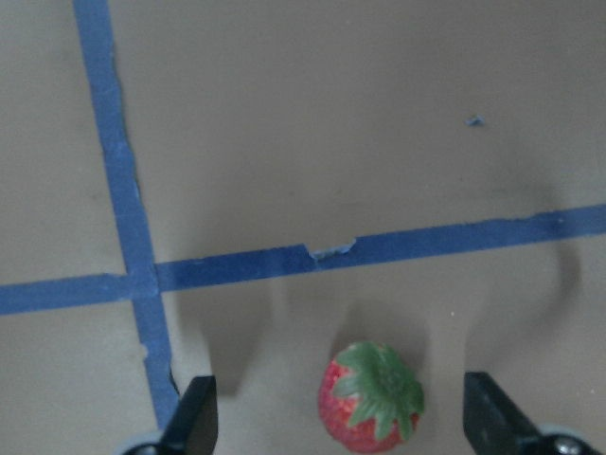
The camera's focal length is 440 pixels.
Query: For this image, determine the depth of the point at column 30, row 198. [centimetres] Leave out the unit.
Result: 13.8
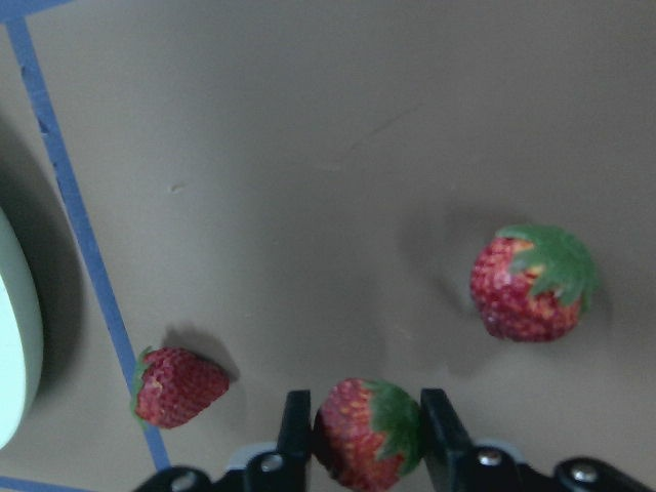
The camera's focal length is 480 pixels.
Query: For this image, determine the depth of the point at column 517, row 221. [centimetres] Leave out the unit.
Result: 14.1
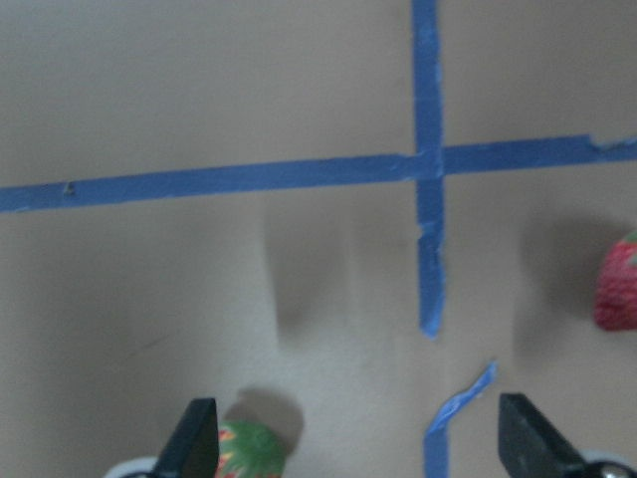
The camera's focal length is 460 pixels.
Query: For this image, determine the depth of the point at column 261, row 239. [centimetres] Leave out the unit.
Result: 17.3
